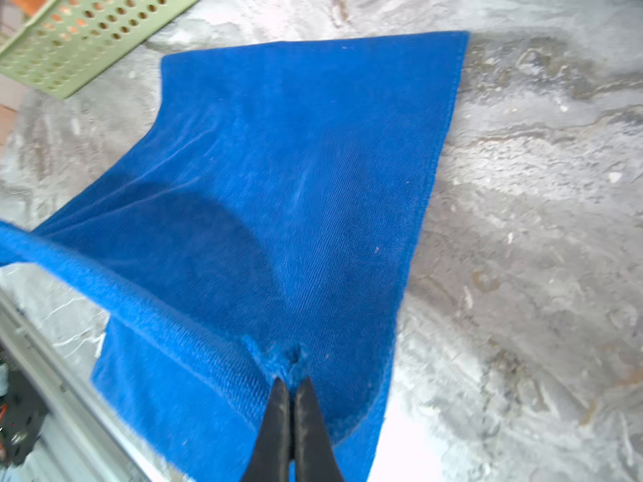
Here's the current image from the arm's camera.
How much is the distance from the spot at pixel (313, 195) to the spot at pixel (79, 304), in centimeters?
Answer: 30.0 cm or so.
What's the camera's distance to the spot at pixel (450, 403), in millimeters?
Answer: 176 mm.
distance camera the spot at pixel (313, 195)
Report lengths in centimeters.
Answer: The camera is 20.5 cm from the spot at pixel (313, 195).
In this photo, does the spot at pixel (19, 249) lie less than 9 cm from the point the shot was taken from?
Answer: Nope.
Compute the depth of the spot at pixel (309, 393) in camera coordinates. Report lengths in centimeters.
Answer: 8.3 cm.
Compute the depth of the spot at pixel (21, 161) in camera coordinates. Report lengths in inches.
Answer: Maybe 14.3 in.
